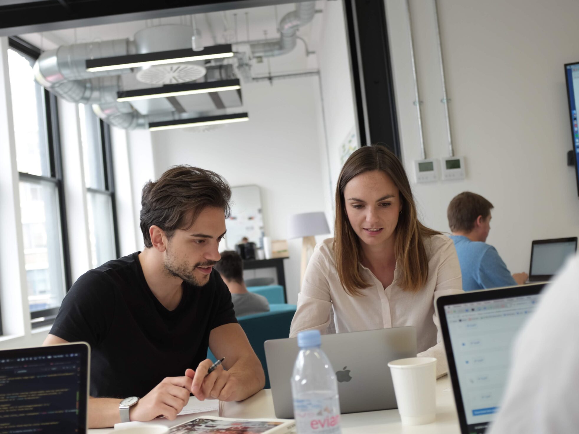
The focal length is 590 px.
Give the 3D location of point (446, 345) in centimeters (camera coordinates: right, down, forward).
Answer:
(26, 21, 98)

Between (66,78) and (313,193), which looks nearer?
(66,78)

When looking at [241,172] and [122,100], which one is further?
[241,172]

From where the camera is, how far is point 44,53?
5.32 metres

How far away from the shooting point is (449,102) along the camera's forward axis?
3233 millimetres

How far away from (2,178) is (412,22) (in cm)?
361

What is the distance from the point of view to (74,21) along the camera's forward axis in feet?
11.4

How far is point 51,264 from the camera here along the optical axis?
6141mm

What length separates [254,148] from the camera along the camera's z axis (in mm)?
8661

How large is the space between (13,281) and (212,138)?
14.1ft

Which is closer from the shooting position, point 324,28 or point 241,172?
point 324,28

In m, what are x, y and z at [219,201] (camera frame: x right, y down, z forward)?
(-0.23, -0.05, 1.92)

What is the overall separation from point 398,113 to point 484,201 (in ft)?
2.12

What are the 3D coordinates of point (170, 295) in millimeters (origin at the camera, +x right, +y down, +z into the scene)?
(-381, 251, 1870)

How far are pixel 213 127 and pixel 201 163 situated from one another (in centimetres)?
126

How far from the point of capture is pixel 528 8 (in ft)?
10.8

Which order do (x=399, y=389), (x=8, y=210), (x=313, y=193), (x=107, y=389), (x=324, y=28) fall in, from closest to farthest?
1. (x=399, y=389)
2. (x=107, y=389)
3. (x=8, y=210)
4. (x=324, y=28)
5. (x=313, y=193)

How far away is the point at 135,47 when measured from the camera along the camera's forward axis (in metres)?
5.60

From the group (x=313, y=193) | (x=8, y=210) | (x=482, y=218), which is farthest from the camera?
(x=313, y=193)

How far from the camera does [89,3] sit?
3.44 m

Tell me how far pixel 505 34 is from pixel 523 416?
10.6 feet

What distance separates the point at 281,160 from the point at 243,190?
719mm

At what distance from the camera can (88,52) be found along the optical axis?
5.30 meters
